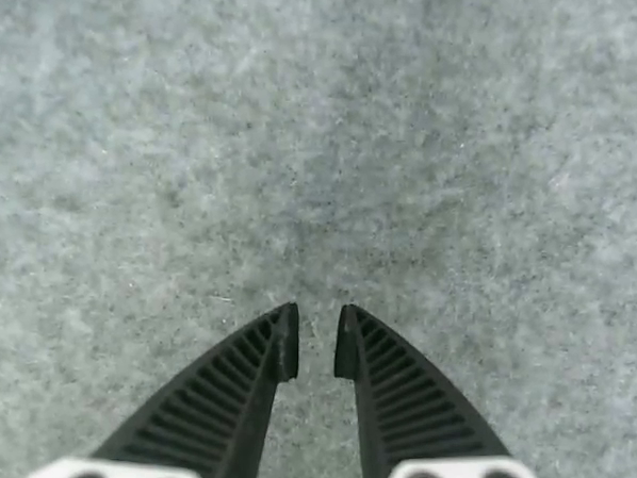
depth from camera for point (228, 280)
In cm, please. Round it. 15 cm
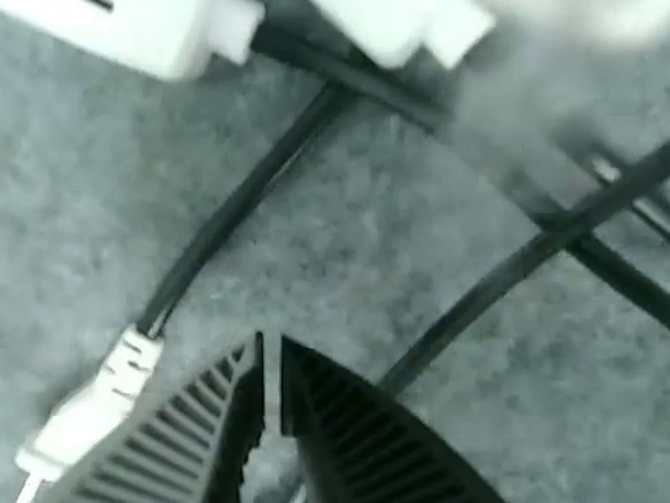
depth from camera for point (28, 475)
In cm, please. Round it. 16 cm
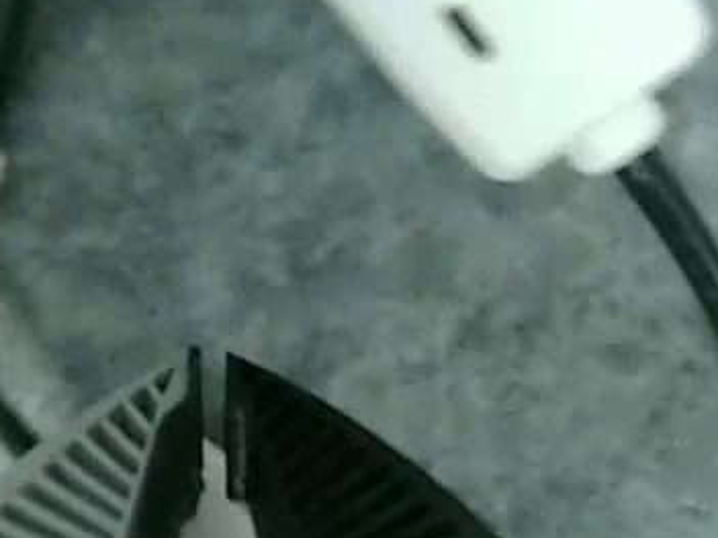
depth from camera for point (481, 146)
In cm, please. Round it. 10 cm
